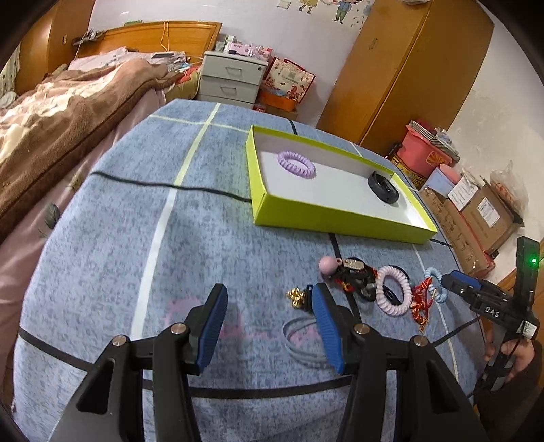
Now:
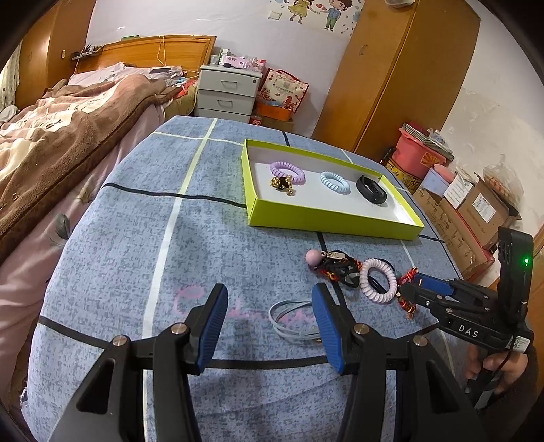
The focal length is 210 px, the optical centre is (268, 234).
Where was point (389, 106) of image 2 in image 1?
[398, 102]
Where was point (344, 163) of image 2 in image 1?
[355, 157]
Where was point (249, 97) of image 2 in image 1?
[254, 85]
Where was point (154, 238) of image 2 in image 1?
[143, 238]
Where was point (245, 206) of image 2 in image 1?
[250, 201]
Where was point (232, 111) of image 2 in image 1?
[235, 98]
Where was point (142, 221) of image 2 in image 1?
[130, 217]
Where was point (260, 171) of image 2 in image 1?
[267, 162]
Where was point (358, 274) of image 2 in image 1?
[374, 285]
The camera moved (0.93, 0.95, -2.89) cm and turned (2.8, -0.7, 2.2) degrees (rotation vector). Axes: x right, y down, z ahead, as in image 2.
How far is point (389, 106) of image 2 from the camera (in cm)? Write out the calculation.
In image 1: (398, 102)
Lens distortion: too large to triangulate
Depth ≈ 85.7 cm
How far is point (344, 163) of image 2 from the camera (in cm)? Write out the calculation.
In image 1: (355, 157)
Lens distortion: too large to triangulate
Depth ≈ 34.0 cm
